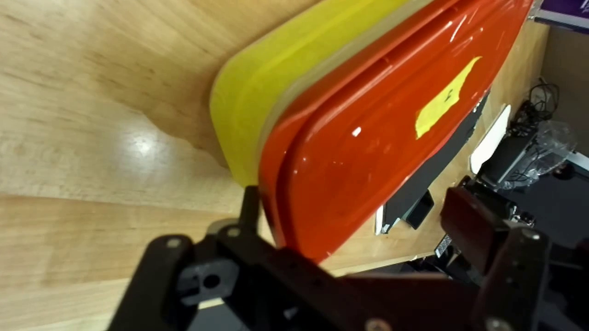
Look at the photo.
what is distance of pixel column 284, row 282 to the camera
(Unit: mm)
85mm.
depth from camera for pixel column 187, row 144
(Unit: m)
0.19m.
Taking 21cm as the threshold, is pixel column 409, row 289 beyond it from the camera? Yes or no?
No.
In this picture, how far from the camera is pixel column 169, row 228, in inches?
9in.
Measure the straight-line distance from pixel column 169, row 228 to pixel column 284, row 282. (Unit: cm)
15cm.
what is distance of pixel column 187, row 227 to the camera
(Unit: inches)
9in.
